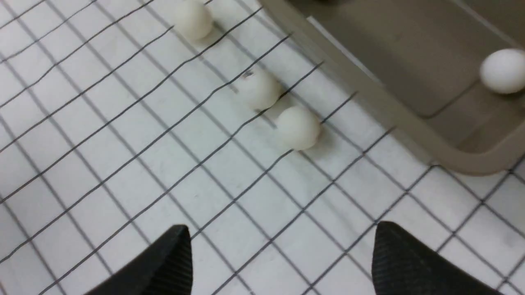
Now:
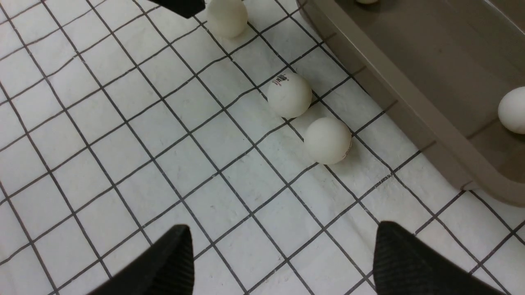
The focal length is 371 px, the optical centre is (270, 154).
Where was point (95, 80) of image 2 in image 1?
[74, 88]
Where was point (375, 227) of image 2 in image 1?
[349, 204]
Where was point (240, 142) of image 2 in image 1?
[217, 135]
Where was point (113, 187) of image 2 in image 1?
[101, 185]
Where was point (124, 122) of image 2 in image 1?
[105, 124]
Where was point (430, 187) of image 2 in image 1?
[397, 164]
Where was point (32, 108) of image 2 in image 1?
[17, 117]
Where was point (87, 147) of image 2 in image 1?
[73, 149]
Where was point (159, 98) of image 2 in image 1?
[136, 100]
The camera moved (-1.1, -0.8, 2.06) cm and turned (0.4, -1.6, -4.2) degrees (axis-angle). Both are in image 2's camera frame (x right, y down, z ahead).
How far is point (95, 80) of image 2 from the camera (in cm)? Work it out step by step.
In image 1: (74, 88)
Lens distortion: small
Corrected for the turn = (74, 88) rotated by (-0.4, 1.6, 4.2) degrees = (92, 78)
Parallax in x = 92 - 95 = -3 px, too small to triangulate
Depth by eye ~ 36.9 cm
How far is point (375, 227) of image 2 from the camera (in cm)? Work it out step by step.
In image 1: (349, 204)
Lens distortion: small
Corrected for the turn = (349, 204) rotated by (-0.4, 1.6, 4.2) degrees = (356, 213)
Parallax in x = 356 - 375 = -19 px
Pixels from centre = 356 - 270 = 86 px
Depth = (focal length * move right - pixels from centre * move ahead) / parallax = (371 * (-1.1) - 86 * 2.06) / (-19) = (-408.1 - 177.16) / (-19) = -585.26 / (-19) = 30.8 cm
